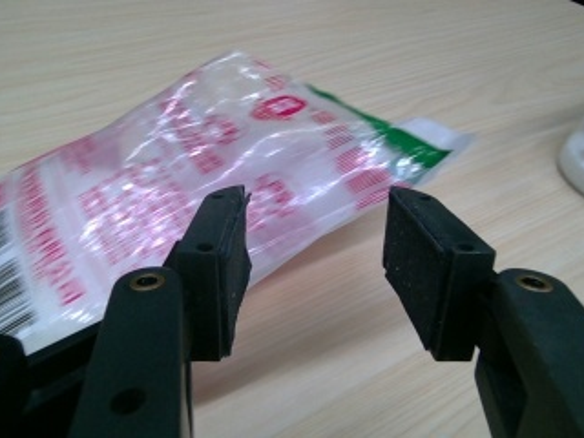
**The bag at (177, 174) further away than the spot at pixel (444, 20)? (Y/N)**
N.

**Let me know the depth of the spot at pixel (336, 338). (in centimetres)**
18.0 centimetres.

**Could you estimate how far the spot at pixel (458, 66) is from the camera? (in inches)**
14.5 inches.

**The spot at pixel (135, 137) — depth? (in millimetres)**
166 millimetres.

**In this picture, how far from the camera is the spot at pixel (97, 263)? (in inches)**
5.5 inches.

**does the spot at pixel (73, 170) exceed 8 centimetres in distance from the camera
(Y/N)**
Y.

